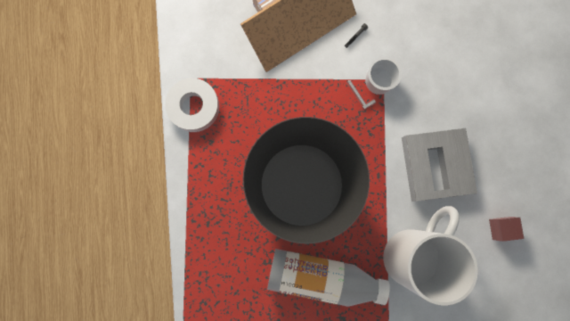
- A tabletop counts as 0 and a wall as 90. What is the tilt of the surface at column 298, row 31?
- 43 deg.
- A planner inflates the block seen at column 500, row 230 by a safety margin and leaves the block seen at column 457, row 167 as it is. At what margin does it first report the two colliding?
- 41 millimeters.
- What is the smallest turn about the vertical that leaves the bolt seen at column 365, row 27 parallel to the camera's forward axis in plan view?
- 39 deg.
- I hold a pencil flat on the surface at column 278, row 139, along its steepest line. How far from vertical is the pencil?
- 8 deg.
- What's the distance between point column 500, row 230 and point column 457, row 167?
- 97 millimeters.
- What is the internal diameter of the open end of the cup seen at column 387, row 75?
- 38 millimeters.
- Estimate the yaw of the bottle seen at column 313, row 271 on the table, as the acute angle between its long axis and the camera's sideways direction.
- 12 deg.
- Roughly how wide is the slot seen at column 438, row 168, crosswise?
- 21 millimeters.
